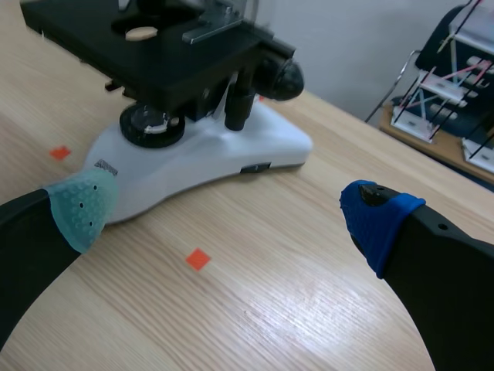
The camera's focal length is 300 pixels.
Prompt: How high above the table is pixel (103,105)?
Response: 0.0cm.

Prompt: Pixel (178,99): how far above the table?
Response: 17.3cm.

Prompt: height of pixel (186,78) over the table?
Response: 18.2cm.

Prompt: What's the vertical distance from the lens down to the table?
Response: 29.4cm.

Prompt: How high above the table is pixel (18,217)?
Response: 21.8cm.

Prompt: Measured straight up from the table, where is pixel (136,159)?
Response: 6.5cm.

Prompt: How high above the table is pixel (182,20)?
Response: 18.2cm.

